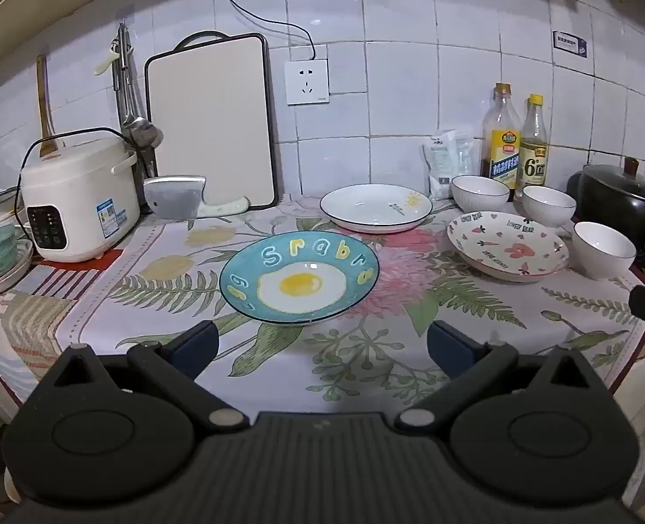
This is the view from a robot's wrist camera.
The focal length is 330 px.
range to the point at [275, 124]: 64.8 centimetres
less depth (the point at [91, 35] vs the point at [585, 291]): The point at [585, 291]
the point at [100, 33] or the point at [249, 332] nearer camera: The point at [249, 332]
distance from camera to the point at [537, 212]: 51.3 centimetres
